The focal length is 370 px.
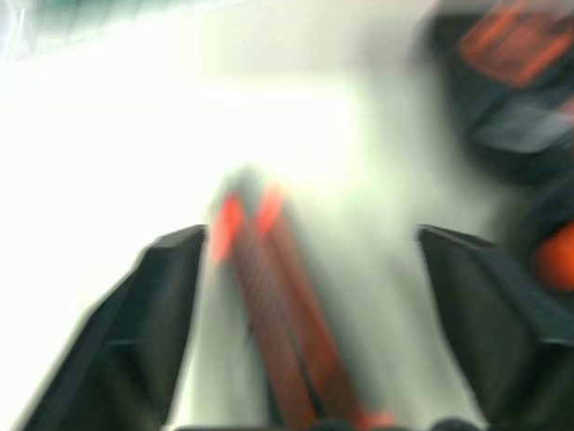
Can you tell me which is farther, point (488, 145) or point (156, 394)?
point (488, 145)

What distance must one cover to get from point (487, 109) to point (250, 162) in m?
0.112

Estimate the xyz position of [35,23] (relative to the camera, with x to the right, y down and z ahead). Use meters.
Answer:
(-0.156, -0.119, 0.224)

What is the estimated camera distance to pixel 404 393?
115 mm

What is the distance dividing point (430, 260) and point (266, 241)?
0.062 meters

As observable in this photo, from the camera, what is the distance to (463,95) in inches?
6.92

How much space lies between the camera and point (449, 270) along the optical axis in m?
0.087

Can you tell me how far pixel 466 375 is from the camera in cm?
7.8

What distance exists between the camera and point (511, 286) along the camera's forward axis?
6.7 cm

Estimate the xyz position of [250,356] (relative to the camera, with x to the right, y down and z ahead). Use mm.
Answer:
(-12, 46, 120)

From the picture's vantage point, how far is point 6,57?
0.674 feet

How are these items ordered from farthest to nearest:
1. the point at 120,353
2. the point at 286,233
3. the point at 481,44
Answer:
the point at 481,44 → the point at 286,233 → the point at 120,353

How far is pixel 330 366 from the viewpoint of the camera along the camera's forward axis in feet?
0.376

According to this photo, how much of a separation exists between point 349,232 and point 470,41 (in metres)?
0.128

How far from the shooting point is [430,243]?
101 mm

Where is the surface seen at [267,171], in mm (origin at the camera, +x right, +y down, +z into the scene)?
(-9, -20, 166)

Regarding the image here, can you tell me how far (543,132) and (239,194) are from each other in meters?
0.135

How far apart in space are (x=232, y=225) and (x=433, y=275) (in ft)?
0.255

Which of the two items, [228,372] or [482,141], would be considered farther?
[482,141]

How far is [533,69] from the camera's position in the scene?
180 mm

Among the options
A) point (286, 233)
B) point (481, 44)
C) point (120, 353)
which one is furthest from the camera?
point (481, 44)

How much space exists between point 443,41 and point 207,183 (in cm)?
14.6
